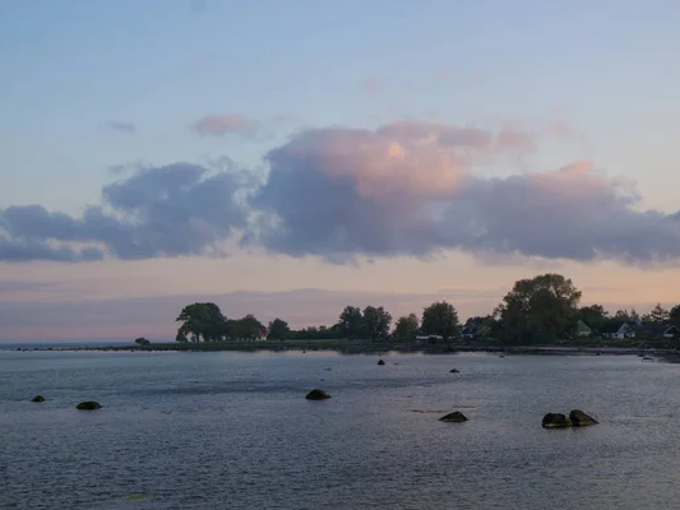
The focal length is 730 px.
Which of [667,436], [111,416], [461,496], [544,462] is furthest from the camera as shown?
[111,416]

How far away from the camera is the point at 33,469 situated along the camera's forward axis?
149 feet

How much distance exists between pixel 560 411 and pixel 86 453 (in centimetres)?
4624

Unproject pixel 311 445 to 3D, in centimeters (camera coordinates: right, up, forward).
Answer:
(-209, -1421, 5402)

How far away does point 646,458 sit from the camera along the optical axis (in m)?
46.5

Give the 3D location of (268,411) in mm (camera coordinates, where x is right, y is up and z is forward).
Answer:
(-7641, -16726, 77575)

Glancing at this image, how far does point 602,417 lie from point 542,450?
20.2m

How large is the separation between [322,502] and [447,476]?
30.3 ft

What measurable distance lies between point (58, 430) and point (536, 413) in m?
44.8

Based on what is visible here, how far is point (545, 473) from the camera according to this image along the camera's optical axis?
42.4 meters

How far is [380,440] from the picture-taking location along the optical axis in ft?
184

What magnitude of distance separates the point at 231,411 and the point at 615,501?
5016 centimetres

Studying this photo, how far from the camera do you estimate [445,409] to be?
76.2 meters

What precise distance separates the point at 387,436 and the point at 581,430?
15946 mm

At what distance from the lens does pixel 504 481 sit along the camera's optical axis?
40.4 metres

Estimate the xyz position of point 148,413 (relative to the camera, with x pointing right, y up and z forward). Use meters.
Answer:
(-20.28, -16.85, 76.81)

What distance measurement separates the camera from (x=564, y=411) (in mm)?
73576

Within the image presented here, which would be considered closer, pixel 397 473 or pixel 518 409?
pixel 397 473

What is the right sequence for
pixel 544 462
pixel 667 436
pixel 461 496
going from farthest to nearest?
pixel 667 436, pixel 544 462, pixel 461 496

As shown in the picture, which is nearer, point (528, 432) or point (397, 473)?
point (397, 473)

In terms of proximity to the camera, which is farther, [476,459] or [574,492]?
[476,459]

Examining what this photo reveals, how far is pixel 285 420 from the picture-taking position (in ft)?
228

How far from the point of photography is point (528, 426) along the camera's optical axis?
2448 inches
